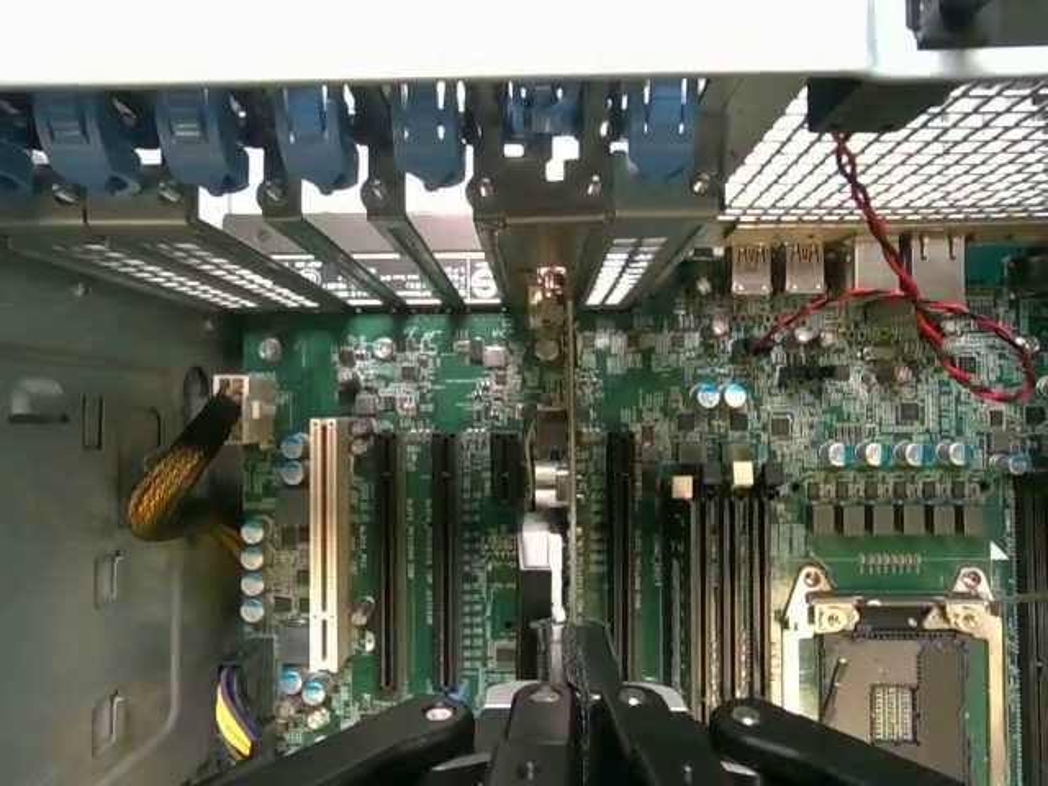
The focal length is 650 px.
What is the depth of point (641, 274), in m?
0.17
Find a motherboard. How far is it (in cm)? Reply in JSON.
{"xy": [798, 524], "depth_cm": 22.9}
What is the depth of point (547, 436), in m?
0.18
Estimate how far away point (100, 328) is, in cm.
17.1
